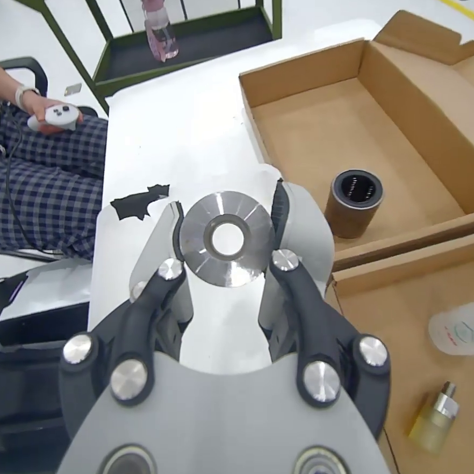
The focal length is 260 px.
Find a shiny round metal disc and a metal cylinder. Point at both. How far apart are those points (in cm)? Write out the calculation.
Shiny round metal disc: pixel (217, 254), depth ≈ 10.8 cm
Metal cylinder: pixel (356, 193), depth ≈ 27.1 cm
Difference across the image ≈ 14.2 cm
Depth difference = 27.1 - 10.8 = 16.3 cm
Distance = √(difference across the image² + depth difference²) = √(14.2² + 16.3²) = 21.6 cm
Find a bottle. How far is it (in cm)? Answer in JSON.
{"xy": [158, 27], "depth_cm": 87.7}
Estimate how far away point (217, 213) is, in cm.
11.3
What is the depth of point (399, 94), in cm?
34.4
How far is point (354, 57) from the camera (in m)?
0.41
